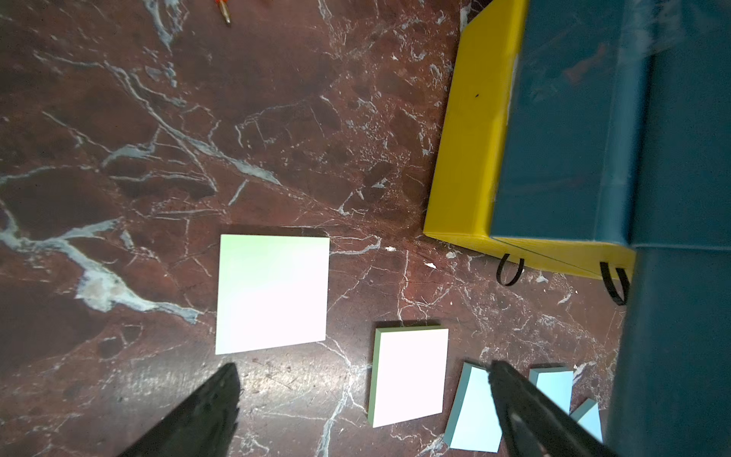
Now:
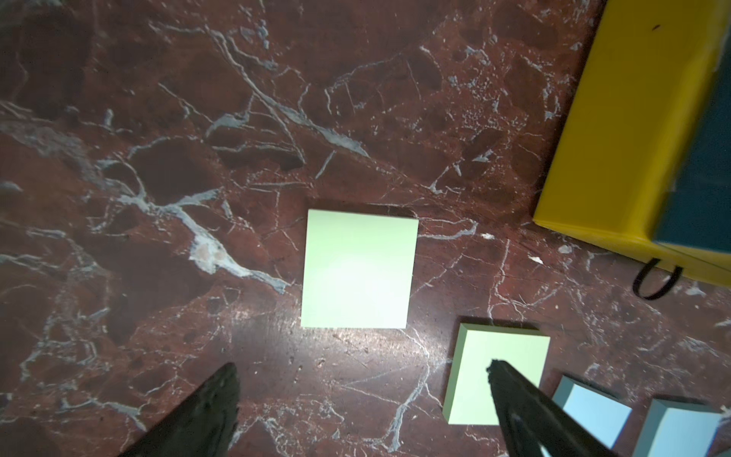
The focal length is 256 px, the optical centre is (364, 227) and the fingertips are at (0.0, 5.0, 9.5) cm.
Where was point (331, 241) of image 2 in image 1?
[245, 264]
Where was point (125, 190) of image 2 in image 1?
out of view
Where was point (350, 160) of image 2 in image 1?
[263, 187]
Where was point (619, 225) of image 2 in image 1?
[470, 228]
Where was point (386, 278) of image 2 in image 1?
[303, 294]
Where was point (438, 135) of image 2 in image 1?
[341, 166]
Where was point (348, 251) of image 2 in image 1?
[263, 272]
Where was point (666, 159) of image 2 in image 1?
[489, 180]
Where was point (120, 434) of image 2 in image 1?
out of view
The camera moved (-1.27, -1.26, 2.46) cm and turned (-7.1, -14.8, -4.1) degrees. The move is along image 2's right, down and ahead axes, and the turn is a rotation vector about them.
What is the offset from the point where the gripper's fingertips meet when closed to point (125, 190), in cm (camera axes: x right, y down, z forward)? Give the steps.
Match in image 1: out of view, so can't triangulate
Estimated depth ≈ 15.8 cm
Right of the camera ≈ -14.8 cm
Down from the camera ≈ -2.1 cm
From the fingertips = (right, down, depth) - fingertips = (-14.8, -2.1, 15.8) - (0.0, 5.0, 9.5) = (-14.8, -7.1, 6.3) cm
Would closing now pinch that exact spot? no
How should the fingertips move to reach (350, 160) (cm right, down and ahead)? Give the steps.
Match in image 1: (263, 187)
Lens distortion: small
Corrected for the turn = (263, 187) rotated by (7.1, 14.8, 4.1) degrees = (336, 153)
Shift in x = 336 - 350 = -14 px
Pixels from centre = 336 - 364 = -28 px
Depth = (focal length × move right - pixels from centre × move ahead) / shift = (256 × (-1.27) - (-28) × 2.46) / (-14) = (-325.12 - (-68.88)) / (-14) = -256.24 / (-14) = 18.3 cm
Right of the camera ≈ -1.0 cm
Down from the camera ≈ -4.5 cm
From the fingertips = (right, down, depth) - fingertips = (-1.0, -4.5, 18.3) - (0.0, 5.0, 9.5) = (-1.0, -9.5, 8.8) cm
Would closing now pinch that exact spot? no
